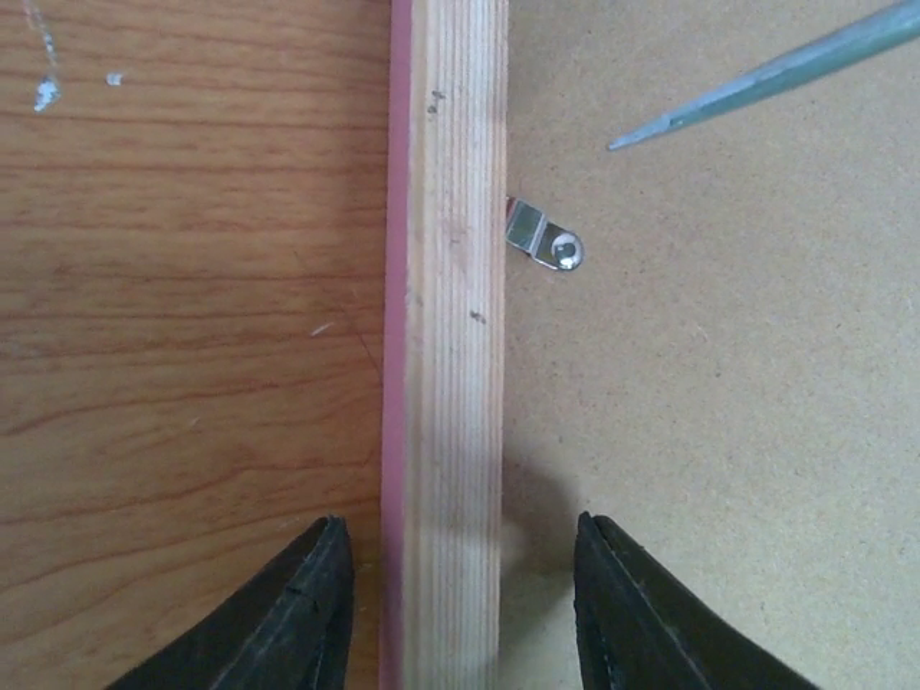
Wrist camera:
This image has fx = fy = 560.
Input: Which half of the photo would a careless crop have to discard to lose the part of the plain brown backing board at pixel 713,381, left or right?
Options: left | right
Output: right
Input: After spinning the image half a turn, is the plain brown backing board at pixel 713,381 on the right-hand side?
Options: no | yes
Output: no
